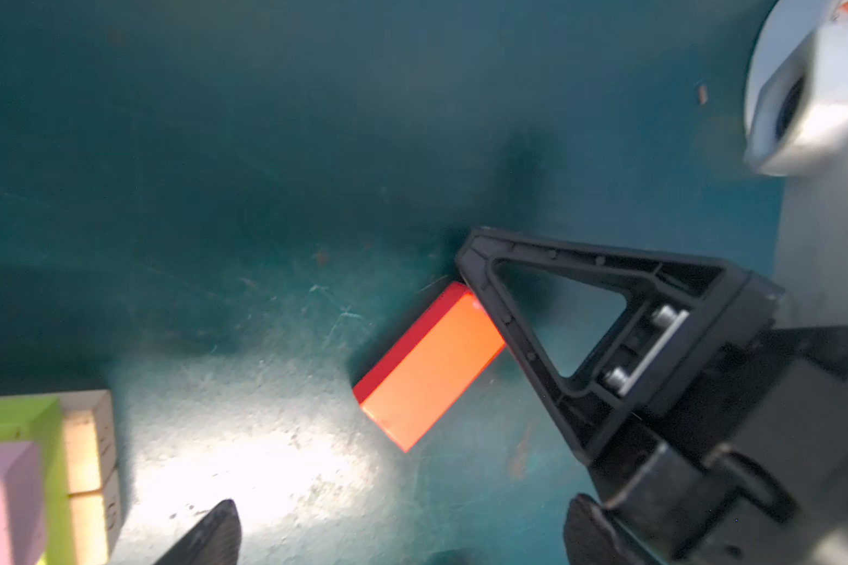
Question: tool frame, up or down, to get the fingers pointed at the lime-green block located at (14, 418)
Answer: up

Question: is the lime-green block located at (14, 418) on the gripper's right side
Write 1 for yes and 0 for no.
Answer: 0

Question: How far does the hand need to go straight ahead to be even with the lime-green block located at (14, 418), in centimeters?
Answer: 1.0

